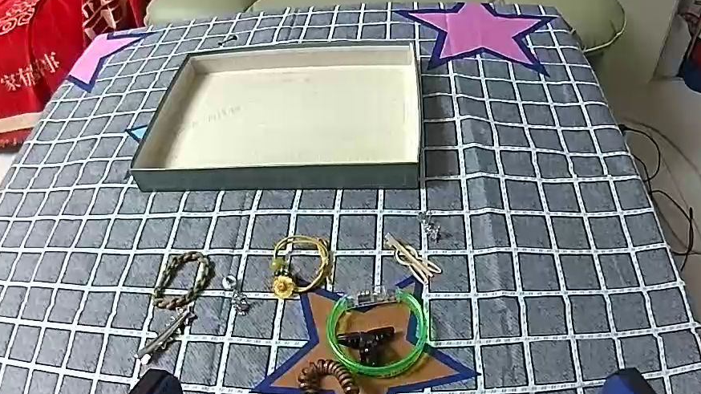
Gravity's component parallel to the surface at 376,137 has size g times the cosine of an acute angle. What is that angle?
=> Approx. 89 deg
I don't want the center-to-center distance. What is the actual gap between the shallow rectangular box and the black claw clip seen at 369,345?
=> Approx. 14.1 cm
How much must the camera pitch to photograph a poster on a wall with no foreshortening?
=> Approx. 49 deg
